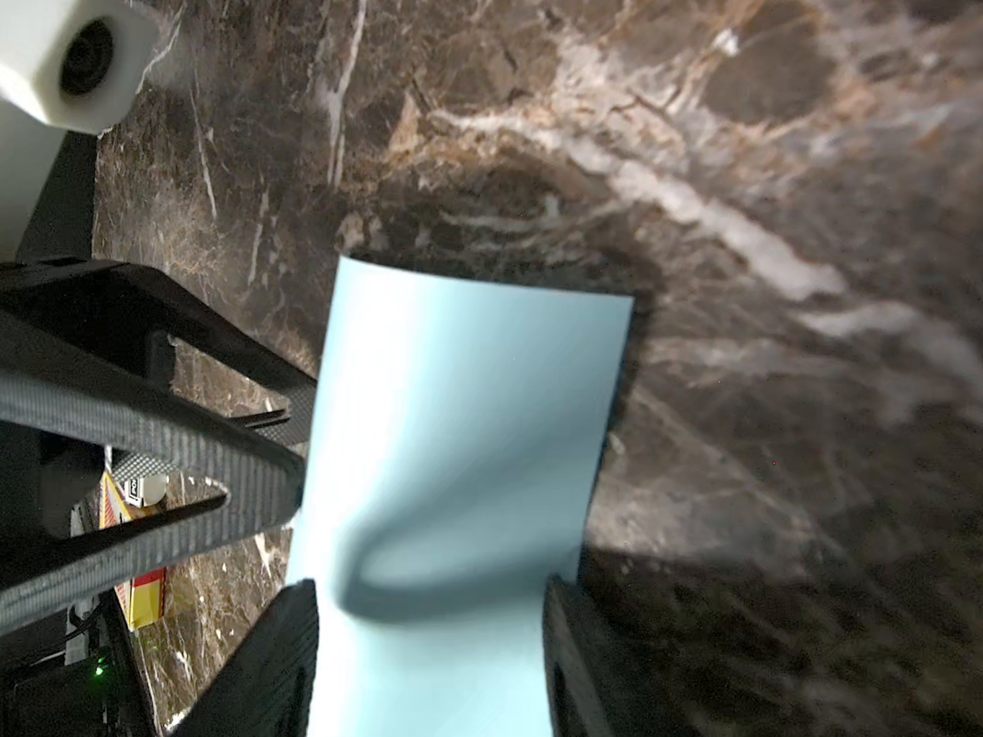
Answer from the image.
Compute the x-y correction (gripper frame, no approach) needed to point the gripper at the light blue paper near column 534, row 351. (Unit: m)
Right: 0.020 meters, up: 0.043 meters.

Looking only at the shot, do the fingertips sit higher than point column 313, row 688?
Yes.

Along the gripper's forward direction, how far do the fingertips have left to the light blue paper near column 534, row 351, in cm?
1.8 centimeters.

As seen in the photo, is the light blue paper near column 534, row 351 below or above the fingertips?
Above.

